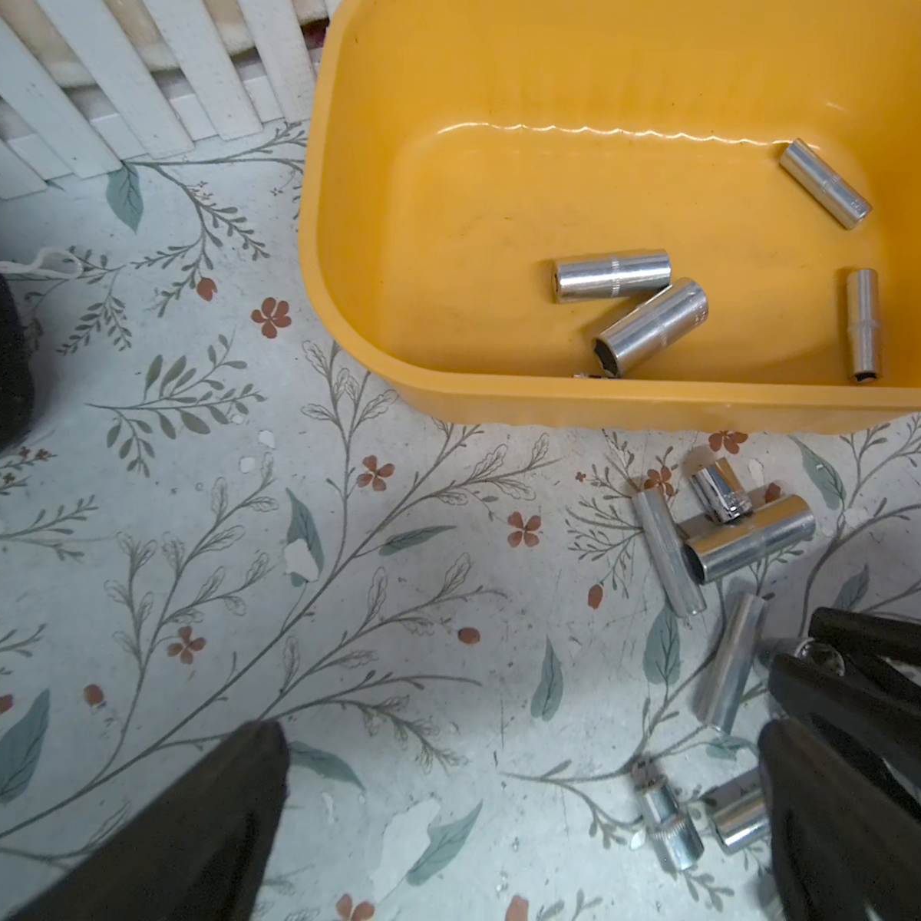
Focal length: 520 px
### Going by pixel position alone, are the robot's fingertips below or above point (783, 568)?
below

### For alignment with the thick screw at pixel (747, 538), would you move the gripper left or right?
right

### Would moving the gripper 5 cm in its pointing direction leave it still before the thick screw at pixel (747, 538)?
yes

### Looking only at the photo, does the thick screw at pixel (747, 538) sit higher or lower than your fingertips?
higher

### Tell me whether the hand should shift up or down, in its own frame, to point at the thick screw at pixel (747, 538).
down

